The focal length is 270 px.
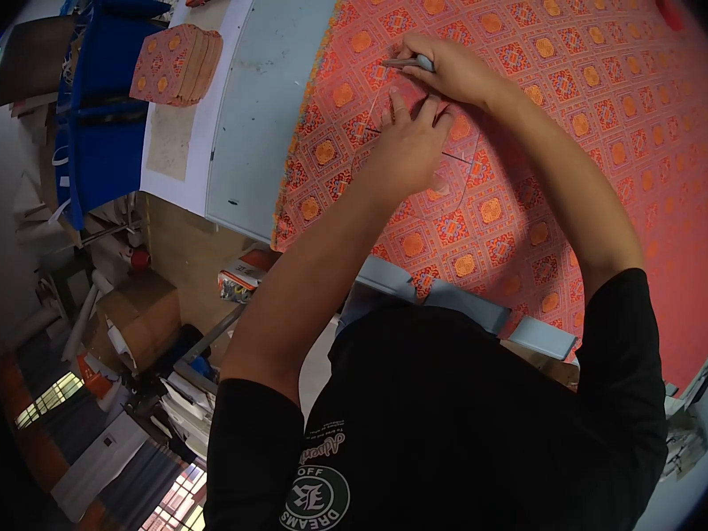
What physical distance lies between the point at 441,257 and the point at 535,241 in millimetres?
166

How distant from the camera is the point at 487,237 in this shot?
0.395 m

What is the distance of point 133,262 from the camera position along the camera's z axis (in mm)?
2108

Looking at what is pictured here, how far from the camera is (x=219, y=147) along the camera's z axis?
470 mm

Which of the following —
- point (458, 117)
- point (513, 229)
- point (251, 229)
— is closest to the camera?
point (458, 117)

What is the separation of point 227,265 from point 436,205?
170.4cm

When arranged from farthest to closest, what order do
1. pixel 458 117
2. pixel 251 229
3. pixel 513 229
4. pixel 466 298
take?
pixel 251 229
pixel 466 298
pixel 513 229
pixel 458 117

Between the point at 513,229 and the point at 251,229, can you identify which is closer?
the point at 513,229

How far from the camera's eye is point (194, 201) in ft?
1.776

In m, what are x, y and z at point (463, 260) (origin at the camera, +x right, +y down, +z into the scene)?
(0.180, -0.008, 0.423)

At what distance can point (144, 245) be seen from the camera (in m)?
2.122

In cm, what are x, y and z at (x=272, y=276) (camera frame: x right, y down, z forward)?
(-8.0, 1.1, 25.8)

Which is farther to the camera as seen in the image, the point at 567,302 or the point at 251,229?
the point at 251,229

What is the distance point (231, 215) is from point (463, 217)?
0.441 meters

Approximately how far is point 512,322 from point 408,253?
0.786 ft

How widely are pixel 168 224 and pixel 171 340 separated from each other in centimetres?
118.2

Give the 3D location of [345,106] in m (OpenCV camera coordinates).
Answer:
(-0.014, -0.249, 0.376)

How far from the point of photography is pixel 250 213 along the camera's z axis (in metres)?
0.502

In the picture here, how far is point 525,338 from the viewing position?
1.488 ft

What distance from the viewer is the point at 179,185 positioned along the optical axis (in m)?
0.548

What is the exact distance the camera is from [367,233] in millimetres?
280

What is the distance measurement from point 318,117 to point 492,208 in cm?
31.3

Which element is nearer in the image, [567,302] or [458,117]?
[458,117]
